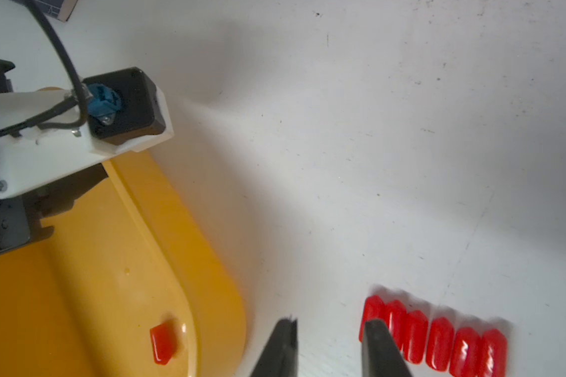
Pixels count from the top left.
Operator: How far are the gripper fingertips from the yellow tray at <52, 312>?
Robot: roughly 28.0 centimeters
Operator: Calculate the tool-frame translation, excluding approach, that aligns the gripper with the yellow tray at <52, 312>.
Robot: left 21.3 centimeters, down 13.8 centimeters
